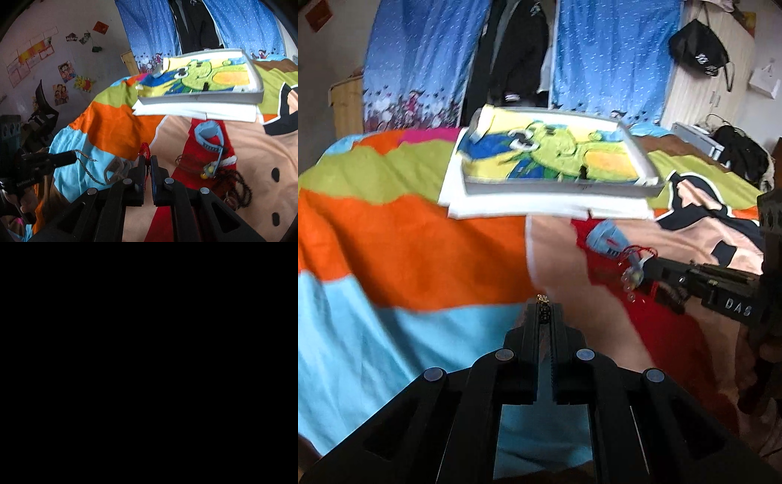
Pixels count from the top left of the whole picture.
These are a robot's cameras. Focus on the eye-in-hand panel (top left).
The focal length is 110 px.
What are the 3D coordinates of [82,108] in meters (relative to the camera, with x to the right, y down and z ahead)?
(-1.198, -0.396, 1.843)

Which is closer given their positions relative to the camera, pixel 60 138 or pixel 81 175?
pixel 81 175

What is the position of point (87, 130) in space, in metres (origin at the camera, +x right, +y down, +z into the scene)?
(-0.220, 0.003, 0.378)

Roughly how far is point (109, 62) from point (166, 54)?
5.168 ft

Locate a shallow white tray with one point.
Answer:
[258,88]

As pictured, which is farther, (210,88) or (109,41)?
(109,41)

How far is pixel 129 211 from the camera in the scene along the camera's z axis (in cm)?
15.4

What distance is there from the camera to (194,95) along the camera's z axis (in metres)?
0.228

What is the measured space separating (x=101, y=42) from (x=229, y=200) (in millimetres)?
2723

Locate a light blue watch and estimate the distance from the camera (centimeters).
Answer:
[208, 130], 20.8 centimeters

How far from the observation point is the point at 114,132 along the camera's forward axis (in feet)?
1.074

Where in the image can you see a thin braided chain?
(90, 174)

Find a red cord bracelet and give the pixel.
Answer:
(145, 148)

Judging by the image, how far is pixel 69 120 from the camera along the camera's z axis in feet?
5.581

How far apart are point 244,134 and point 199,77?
21.2 cm

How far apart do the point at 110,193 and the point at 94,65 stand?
2.372 m

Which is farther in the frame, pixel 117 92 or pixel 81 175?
pixel 117 92

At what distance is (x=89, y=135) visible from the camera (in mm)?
342

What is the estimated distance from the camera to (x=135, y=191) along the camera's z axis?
71 mm

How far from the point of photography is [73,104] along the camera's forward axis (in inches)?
67.27

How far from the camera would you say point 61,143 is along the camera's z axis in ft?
1.394
